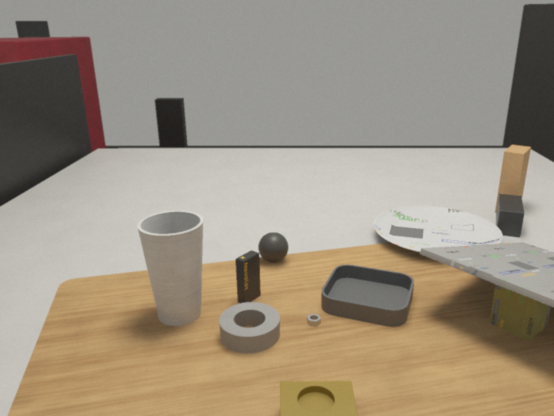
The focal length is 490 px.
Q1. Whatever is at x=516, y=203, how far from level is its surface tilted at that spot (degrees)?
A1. 0

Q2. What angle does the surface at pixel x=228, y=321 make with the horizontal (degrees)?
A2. 0

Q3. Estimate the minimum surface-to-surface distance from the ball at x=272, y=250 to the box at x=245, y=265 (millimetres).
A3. 64

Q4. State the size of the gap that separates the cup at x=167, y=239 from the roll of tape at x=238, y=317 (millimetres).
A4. 33

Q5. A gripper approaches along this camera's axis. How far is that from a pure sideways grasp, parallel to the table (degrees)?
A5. 21

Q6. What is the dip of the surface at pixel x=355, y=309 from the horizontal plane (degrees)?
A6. 90

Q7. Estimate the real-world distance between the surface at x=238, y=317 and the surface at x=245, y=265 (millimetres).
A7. 57

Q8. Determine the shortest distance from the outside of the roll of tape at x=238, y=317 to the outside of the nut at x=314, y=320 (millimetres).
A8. 32

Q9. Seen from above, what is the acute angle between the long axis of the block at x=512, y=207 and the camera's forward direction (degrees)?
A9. 23

